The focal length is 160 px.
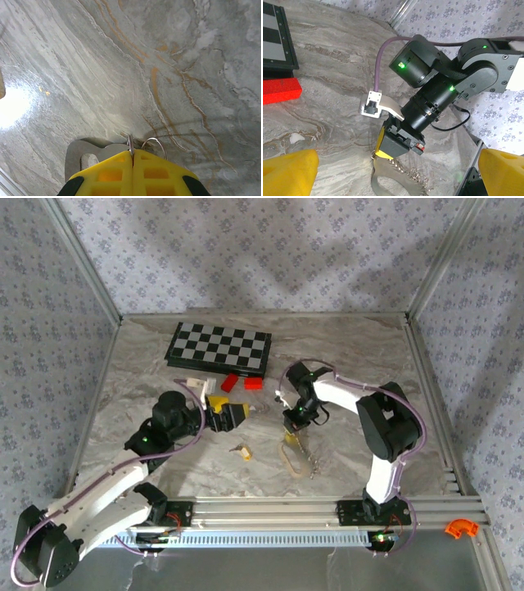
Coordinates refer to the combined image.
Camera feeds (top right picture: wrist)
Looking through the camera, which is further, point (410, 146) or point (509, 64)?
point (410, 146)

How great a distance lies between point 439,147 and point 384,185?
0.239 m

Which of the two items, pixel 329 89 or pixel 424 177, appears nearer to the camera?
pixel 329 89

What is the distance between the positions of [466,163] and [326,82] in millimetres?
503

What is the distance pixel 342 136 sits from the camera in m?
0.318

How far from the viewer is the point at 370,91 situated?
24.9 cm

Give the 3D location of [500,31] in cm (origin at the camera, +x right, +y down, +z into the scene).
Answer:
(40.2, -25.6, 60.8)

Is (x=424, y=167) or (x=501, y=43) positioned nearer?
(x=501, y=43)

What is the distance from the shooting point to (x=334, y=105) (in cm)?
34.6

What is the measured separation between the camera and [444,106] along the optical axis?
265 mm

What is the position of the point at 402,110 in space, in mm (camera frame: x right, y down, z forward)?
(13, 22, 286)

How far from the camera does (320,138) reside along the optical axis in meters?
0.288

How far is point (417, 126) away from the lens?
0.902ft

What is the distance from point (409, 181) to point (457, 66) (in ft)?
0.869

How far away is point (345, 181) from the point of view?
274 mm

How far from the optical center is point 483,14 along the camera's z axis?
63.0cm

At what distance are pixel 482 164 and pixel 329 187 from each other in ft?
0.819
